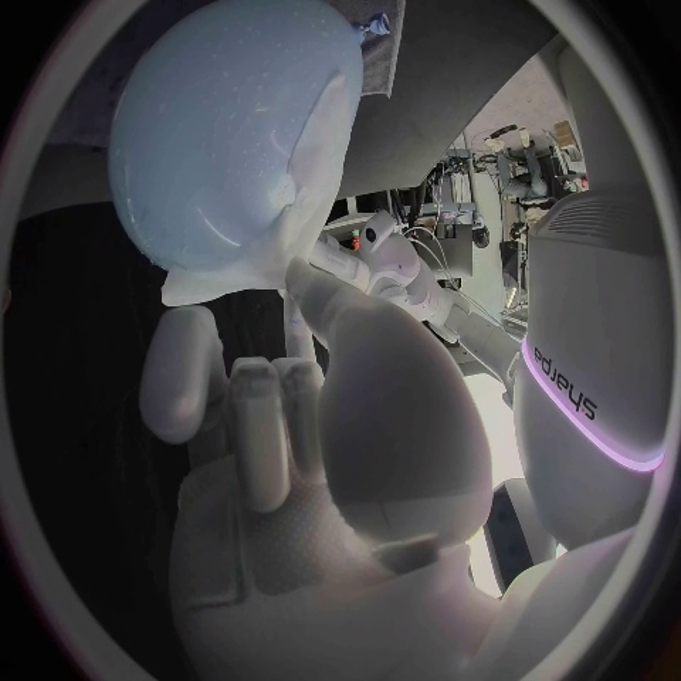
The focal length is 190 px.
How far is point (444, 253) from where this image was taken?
1.222 meters

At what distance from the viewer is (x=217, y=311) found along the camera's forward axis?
2.590ft

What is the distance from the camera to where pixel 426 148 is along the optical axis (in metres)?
0.305

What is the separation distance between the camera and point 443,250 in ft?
4.006

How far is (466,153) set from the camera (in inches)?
35.25

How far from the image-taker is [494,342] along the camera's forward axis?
0.389 m
